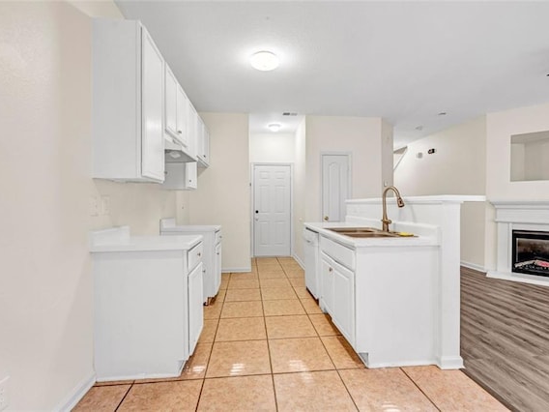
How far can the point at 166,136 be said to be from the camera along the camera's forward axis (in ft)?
7.48

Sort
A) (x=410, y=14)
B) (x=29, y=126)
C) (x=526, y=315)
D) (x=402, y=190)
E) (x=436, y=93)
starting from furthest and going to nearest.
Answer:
1. (x=402, y=190)
2. (x=436, y=93)
3. (x=526, y=315)
4. (x=410, y=14)
5. (x=29, y=126)

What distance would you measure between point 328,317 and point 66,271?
2.23m

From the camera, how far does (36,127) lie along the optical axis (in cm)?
136

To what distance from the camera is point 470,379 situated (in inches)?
70.3

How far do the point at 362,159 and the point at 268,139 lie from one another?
2.09 m

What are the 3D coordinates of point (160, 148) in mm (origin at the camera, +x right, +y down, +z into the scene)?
(-862, -437, 2098)

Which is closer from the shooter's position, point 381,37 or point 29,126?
point 29,126

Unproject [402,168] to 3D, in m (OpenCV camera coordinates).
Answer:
(3.43, -1.00, 7.40)

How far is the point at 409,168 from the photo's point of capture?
7.03 meters

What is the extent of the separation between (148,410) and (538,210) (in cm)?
532

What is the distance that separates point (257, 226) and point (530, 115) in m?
5.04

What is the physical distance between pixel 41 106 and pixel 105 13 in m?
1.08

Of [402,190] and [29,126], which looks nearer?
[29,126]

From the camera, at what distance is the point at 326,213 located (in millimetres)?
4949

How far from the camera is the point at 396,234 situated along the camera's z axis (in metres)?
2.29

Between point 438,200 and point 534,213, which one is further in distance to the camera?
point 534,213

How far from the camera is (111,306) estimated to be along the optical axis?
5.89ft

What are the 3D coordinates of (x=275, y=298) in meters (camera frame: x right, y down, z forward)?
(0.02, 1.12, 3.37)

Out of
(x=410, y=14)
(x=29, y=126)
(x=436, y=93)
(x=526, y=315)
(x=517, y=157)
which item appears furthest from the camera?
(x=517, y=157)

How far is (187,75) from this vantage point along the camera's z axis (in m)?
3.31

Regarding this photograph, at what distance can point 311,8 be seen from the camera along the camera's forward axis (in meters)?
2.16

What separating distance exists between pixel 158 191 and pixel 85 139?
1.43 meters
